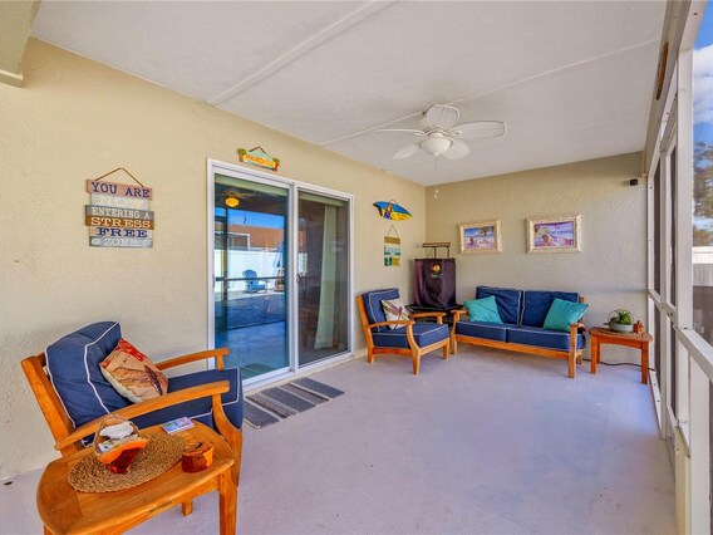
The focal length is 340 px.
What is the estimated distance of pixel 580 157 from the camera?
4107mm

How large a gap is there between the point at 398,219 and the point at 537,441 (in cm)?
351

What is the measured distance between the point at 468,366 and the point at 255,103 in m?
3.61

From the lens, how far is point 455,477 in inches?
77.1

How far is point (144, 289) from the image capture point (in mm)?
2632

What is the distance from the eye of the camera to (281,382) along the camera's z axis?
357 cm

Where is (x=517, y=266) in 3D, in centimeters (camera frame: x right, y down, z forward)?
(237, -1, 480)

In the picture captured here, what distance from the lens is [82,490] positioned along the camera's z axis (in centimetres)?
125

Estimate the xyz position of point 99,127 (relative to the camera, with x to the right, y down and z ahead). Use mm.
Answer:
(-1774, -971, 2427)

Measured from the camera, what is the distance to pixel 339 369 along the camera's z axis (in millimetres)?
3995

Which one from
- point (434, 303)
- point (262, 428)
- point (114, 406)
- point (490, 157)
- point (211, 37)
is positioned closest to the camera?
point (114, 406)

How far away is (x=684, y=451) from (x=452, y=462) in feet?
3.82

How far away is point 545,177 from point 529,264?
1223 millimetres

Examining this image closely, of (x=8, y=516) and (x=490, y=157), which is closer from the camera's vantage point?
(x=8, y=516)

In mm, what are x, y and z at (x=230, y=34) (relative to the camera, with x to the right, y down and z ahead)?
(-756, -1406, 2071)

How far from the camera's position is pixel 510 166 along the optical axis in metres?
4.52

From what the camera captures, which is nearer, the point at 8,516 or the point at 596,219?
the point at 8,516

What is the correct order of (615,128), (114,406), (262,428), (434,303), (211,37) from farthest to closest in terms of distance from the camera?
(434,303)
(615,128)
(262,428)
(211,37)
(114,406)

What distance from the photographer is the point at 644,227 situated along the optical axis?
3.87 metres

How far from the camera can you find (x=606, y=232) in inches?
161

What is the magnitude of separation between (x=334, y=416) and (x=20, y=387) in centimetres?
203

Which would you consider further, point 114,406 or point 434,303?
point 434,303

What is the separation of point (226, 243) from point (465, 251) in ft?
11.9
